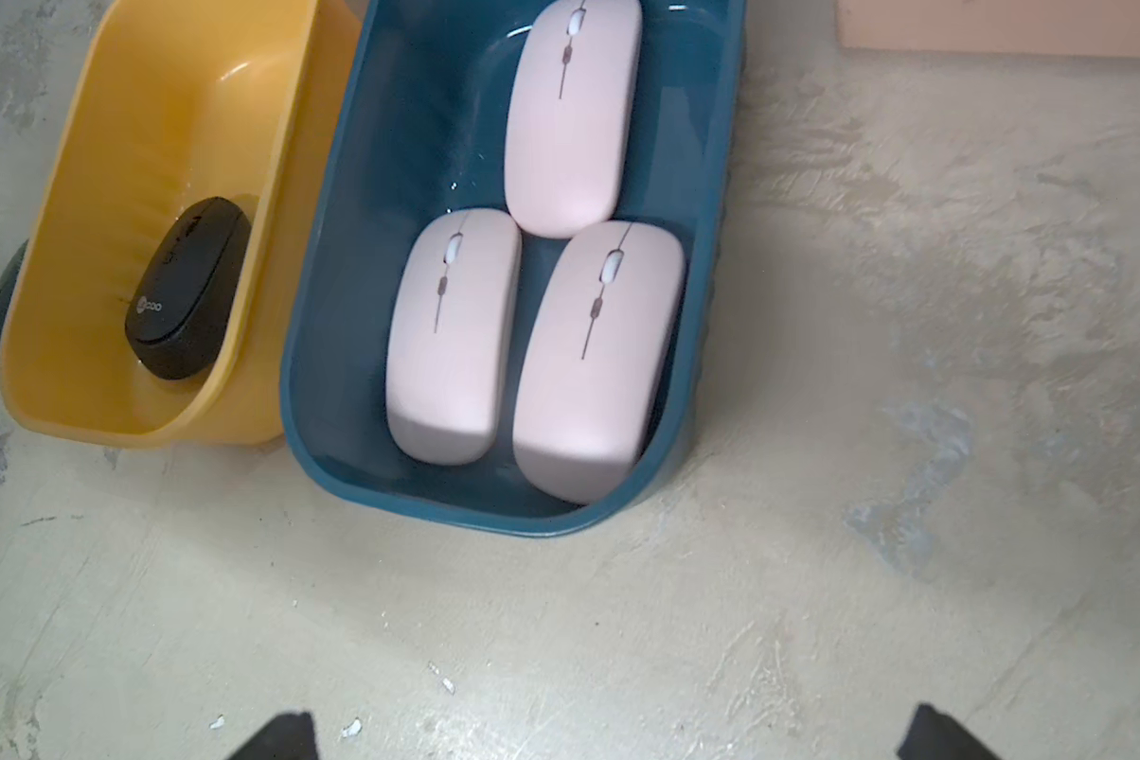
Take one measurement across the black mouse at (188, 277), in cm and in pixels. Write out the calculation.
Physical size ≈ 9.8 cm
Edges: (160, 377), (211, 198)
Size in the image = √((211 − 160)² + (377 − 198)²) = 186 px
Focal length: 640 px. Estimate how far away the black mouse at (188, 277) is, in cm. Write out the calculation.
Distance = focal length × physical size ÷ size in the image = 640 × 9.8 ÷ 186 = 33.7 cm
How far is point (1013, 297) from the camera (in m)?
0.229
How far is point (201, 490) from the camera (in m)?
0.346
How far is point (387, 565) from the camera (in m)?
0.296
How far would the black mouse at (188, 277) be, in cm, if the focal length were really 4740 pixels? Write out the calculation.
Distance = focal length × physical size ÷ size in the image = 4740 × 9.8 ÷ 186 = 249.7 cm
